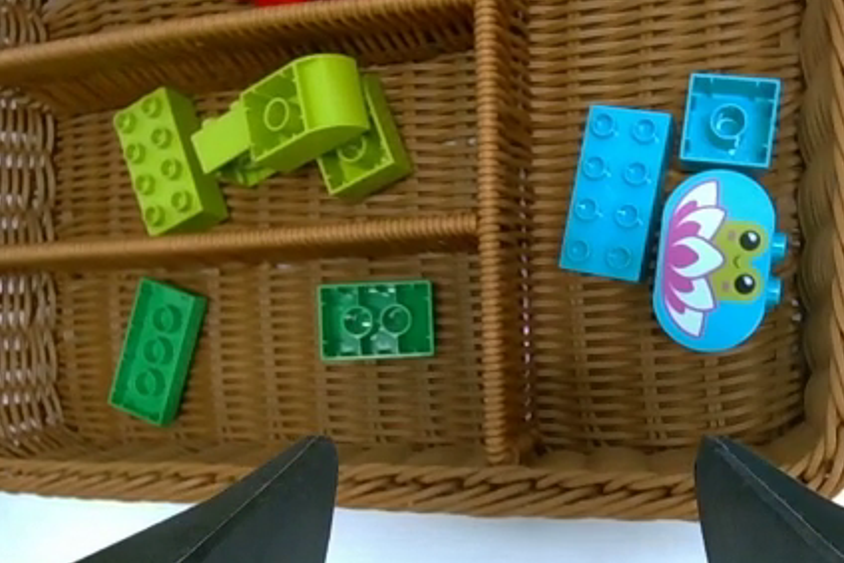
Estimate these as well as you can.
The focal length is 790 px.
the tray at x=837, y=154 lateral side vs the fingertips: right
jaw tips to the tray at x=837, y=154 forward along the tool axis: 12.3 cm
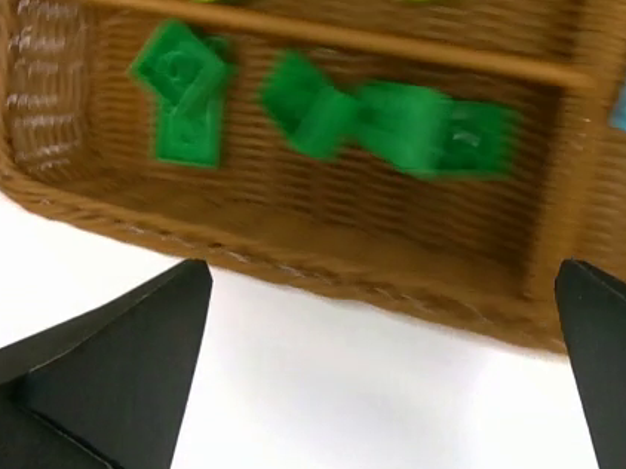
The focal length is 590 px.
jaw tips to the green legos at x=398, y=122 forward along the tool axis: 9.2 cm
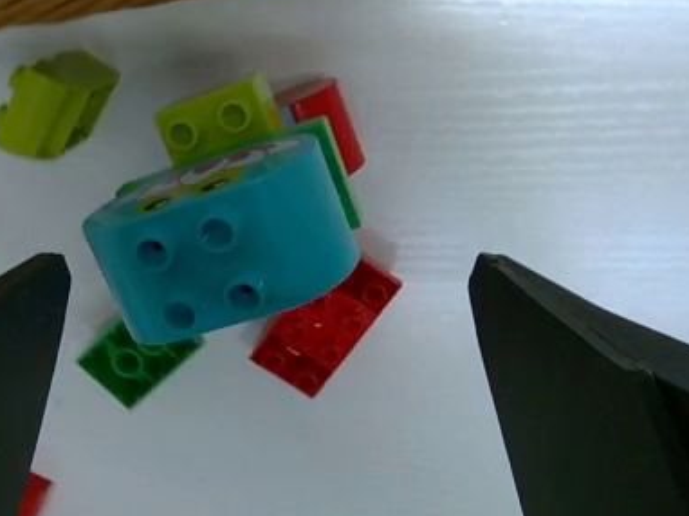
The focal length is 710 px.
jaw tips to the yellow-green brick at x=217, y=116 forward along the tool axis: 6.0 cm
